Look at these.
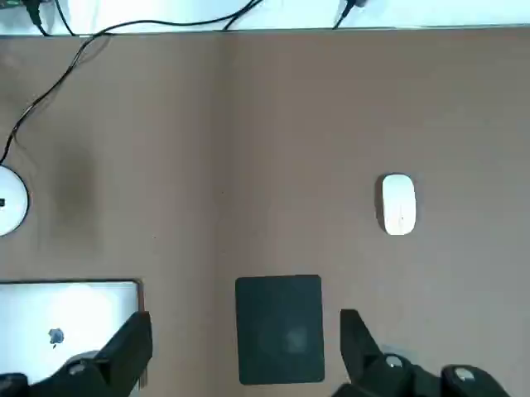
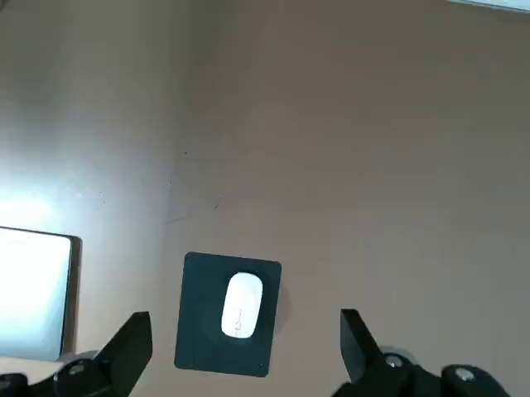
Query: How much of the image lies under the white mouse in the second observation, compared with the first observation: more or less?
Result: less
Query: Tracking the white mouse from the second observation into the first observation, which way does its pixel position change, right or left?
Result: right
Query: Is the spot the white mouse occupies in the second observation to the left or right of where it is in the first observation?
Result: left
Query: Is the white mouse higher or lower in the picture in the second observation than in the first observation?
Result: lower
